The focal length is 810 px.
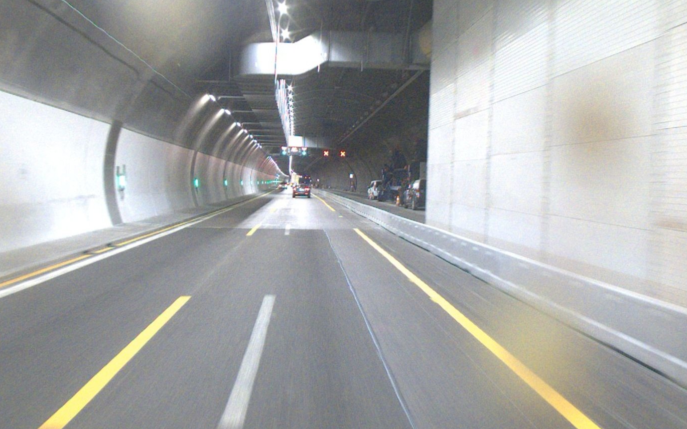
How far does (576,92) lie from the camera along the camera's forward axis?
457 inches

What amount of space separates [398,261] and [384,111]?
161 ft

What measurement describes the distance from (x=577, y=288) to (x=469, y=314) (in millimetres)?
1252

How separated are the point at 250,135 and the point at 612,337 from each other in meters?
62.4

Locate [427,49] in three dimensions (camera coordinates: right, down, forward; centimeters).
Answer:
(301, -562, 2877)

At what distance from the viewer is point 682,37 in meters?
8.37

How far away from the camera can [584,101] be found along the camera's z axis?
1130 centimetres

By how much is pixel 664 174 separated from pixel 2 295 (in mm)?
8350

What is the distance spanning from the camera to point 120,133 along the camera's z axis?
26.1 meters

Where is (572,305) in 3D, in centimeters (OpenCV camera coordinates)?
(255, 97, 911)

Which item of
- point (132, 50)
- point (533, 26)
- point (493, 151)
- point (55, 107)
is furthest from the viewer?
point (132, 50)

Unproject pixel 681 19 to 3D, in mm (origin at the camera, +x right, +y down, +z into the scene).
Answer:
(3495, -1928, 8382)

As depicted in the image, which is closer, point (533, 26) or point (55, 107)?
point (533, 26)

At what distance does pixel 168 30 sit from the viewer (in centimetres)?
2351

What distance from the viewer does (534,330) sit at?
8.63 metres

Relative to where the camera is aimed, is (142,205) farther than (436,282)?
Yes

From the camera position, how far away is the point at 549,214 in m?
12.7

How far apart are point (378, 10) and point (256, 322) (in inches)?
986

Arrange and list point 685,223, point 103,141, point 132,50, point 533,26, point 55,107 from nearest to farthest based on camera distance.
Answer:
1. point 685,223
2. point 533,26
3. point 55,107
4. point 132,50
5. point 103,141

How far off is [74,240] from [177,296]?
9205 millimetres

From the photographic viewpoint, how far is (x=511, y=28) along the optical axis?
50.3 ft

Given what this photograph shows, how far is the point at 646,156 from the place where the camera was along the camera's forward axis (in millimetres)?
9281

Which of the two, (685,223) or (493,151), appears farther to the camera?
(493,151)
